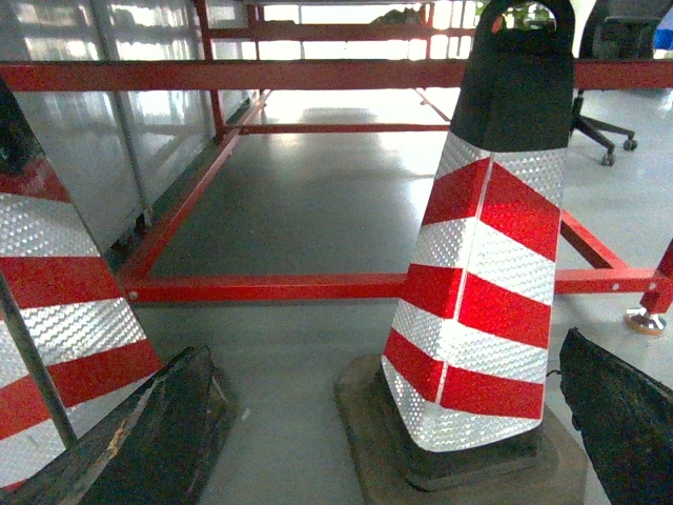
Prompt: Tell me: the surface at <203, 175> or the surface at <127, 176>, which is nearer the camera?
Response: surface at <127, 176>

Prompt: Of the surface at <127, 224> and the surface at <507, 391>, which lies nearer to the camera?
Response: surface at <507, 391>

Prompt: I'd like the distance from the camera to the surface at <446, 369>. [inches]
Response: 21.3

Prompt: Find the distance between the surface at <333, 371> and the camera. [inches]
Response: 33.4

